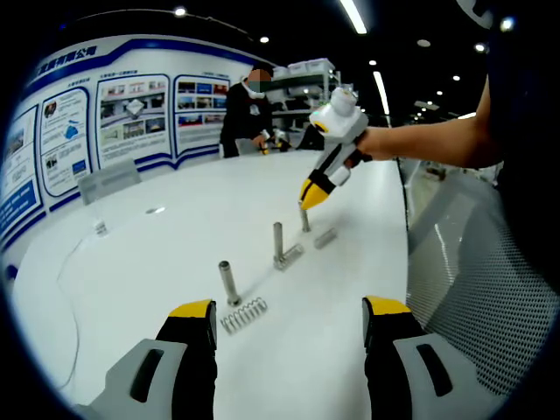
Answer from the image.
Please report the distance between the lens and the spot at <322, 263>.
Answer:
0.257 m
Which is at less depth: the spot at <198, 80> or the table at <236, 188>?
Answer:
the table at <236, 188>
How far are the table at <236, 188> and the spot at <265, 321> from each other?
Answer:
0.487 m
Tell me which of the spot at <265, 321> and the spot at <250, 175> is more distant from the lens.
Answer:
the spot at <250, 175>
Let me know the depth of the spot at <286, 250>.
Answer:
0.289 m
